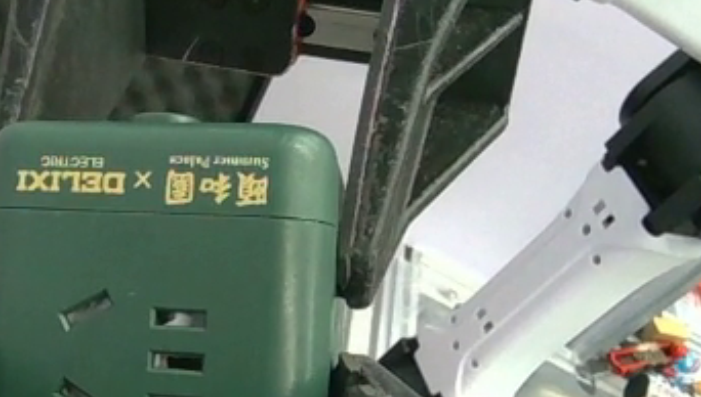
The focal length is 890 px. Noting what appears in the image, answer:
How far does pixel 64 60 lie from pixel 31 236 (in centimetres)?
4.8

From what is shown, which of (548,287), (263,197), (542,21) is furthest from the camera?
(542,21)

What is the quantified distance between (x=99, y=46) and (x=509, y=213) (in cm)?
80.6

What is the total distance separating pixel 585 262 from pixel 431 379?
144mm

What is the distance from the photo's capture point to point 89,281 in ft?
0.422

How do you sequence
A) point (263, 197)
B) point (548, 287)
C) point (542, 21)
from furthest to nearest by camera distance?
point (542, 21) → point (548, 287) → point (263, 197)

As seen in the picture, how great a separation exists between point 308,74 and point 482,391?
0.388m

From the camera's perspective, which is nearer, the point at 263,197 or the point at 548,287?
the point at 263,197

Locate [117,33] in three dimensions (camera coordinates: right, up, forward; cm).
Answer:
(-5.2, 3.7, 19.4)

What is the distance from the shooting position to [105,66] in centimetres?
18.9

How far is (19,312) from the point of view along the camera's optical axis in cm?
12.8

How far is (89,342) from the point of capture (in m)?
0.127

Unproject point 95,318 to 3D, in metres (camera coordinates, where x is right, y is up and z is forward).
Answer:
(-0.038, -0.018, 0.128)

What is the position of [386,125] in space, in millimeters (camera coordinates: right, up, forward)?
(5, 12, 148)

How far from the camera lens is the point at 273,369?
12.8cm

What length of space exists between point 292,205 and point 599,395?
917 millimetres

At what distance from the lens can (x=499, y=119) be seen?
0.668ft

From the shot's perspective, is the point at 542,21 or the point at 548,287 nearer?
the point at 548,287

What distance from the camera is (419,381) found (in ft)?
2.109

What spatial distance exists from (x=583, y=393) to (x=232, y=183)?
35.55 inches

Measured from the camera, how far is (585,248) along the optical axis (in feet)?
1.800

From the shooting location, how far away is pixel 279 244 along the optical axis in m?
0.130
